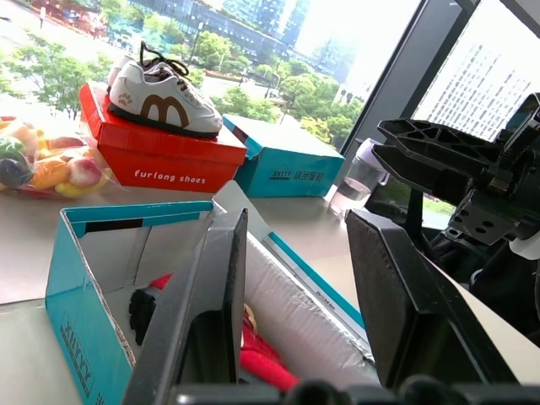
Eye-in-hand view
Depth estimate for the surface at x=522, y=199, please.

186 mm.

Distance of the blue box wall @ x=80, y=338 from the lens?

201 mm.

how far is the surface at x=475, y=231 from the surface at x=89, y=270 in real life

232 mm.

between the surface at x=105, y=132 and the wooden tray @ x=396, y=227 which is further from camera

I don't see the wooden tray anywhere in the frame.

